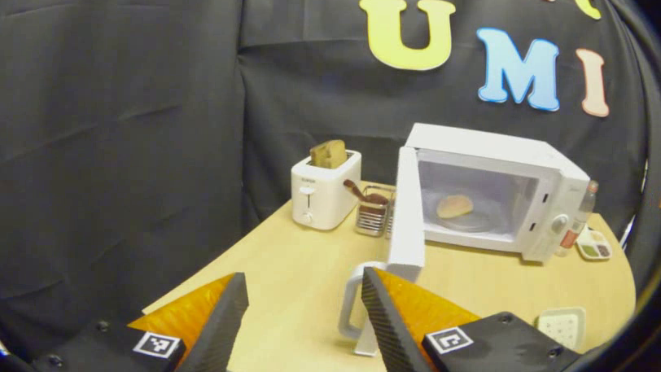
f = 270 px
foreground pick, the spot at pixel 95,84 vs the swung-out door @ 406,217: swung-out door @ 406,217
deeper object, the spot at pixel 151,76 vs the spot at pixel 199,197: spot at pixel 199,197
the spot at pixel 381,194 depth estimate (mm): 655
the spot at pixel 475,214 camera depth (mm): 552
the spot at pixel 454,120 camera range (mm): 873
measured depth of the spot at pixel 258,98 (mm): 985
